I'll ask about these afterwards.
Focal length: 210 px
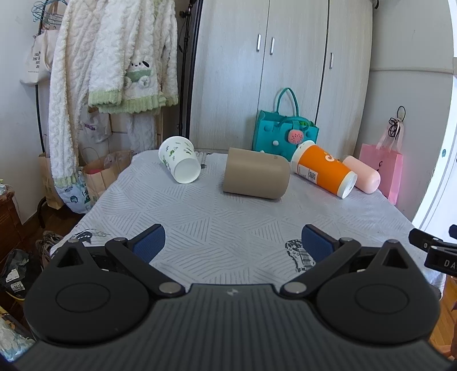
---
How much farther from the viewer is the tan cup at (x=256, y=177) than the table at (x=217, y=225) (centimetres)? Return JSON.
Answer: {"result_cm": 5.0}
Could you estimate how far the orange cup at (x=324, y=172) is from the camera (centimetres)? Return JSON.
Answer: {"result_cm": 40.6}
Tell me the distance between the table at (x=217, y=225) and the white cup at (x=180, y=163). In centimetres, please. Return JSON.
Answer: {"result_cm": 13.5}
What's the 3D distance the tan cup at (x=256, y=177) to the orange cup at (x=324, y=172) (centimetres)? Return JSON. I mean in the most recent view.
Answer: {"result_cm": 16.8}
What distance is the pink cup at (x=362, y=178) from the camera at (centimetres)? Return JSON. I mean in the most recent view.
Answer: {"result_cm": 43.4}
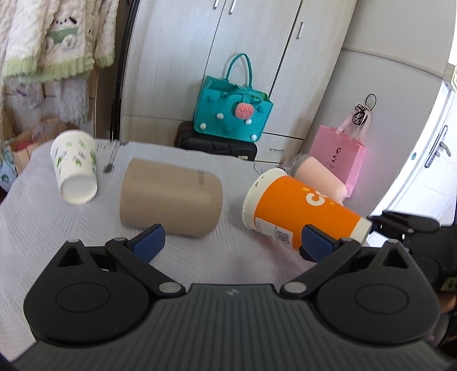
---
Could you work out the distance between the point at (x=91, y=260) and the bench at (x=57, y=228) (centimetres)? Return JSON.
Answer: {"result_cm": 18.6}
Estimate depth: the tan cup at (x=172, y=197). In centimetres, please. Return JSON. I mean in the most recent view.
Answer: {"result_cm": 20.2}
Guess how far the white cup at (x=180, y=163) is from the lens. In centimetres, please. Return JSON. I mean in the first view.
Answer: {"result_cm": 35.6}
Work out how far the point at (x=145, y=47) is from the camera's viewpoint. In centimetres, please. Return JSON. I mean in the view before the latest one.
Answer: {"result_cm": 62.8}
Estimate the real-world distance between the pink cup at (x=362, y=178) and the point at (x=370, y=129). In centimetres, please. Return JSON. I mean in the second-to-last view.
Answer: {"result_cm": 92.0}
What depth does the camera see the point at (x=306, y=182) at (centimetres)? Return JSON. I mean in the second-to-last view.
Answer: {"result_cm": 44.7}
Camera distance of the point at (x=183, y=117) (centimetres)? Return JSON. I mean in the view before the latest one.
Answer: {"result_cm": 117.6}
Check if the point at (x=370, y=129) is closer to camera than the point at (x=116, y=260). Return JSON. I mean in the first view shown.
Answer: {"result": false}
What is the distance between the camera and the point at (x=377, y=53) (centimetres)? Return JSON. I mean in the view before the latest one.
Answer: {"result_cm": 94.3}
